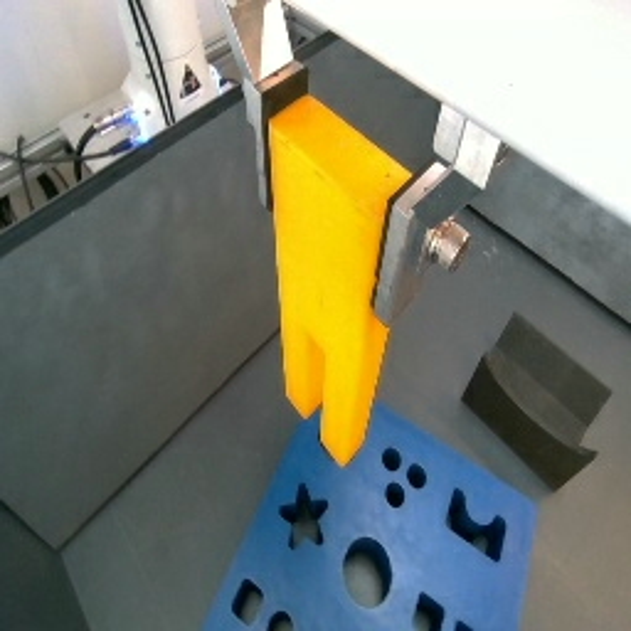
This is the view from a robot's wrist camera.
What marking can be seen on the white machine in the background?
It has a dark triangular label on it.
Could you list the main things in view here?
There is a yellow-orange two-pronged piece in metal gripper jaws, a blue board with shaped holes, a dark block with a curved face, and part of a white machine with cables behind a grey wall.
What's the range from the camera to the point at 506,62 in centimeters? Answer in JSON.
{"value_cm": 6.7}
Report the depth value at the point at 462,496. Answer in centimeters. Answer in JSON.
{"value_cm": 37.0}
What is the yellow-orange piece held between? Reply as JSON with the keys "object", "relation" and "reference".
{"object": "yellow-orange piece", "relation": "held between", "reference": "metal gripper jaws"}
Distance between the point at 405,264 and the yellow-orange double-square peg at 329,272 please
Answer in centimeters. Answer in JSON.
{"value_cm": 4.2}
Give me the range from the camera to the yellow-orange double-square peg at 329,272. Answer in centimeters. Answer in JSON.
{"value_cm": 14.7}
